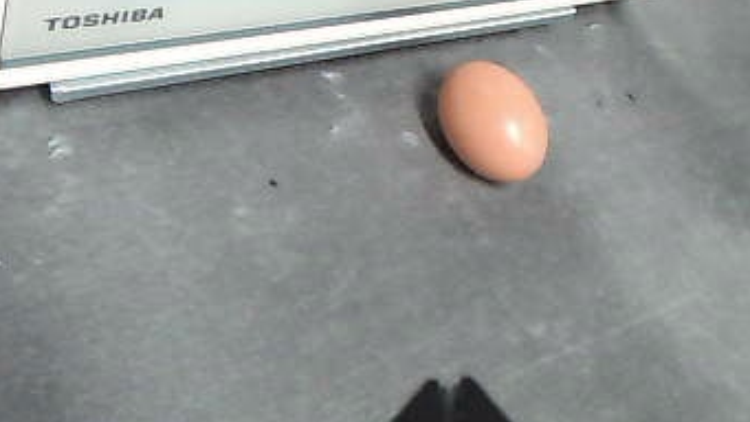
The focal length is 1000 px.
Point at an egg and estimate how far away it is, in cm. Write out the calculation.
Position in the image: (487, 108)
Edge pixels: (464, 65), (521, 179)
Apparent span = √((521 − 464)² + (179 − 65)²) = 127 px
Actual span ≈ 5.7 cm
Distance from the camera = focal length × actual span ÷ apparent span = 1000 × 5.7 ÷ 127 = 44.9 cm
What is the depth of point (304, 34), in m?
0.41
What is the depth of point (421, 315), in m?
0.40
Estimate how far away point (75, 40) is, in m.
0.35
